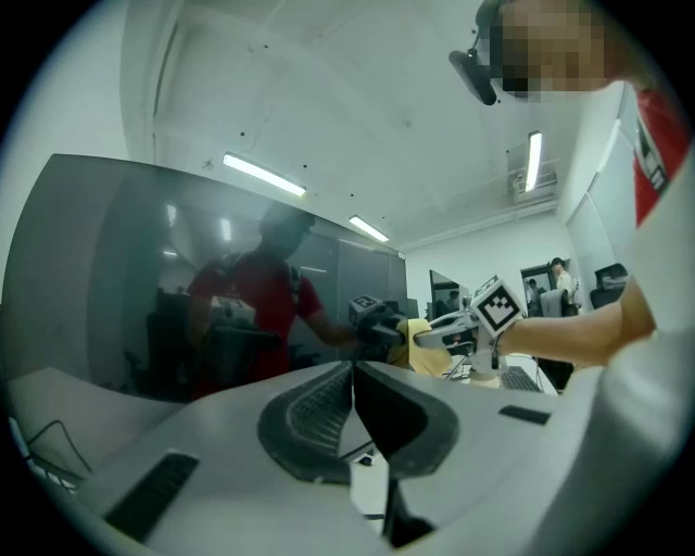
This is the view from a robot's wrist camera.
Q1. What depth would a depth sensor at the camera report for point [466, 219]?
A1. Maybe 3189 millimeters.

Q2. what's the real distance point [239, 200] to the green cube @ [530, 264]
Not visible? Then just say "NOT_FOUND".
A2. NOT_FOUND

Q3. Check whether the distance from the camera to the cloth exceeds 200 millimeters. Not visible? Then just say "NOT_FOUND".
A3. Yep.

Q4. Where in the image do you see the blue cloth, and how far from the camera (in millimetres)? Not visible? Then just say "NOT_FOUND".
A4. NOT_FOUND

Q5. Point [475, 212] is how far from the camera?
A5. 3042 millimeters, roughly.

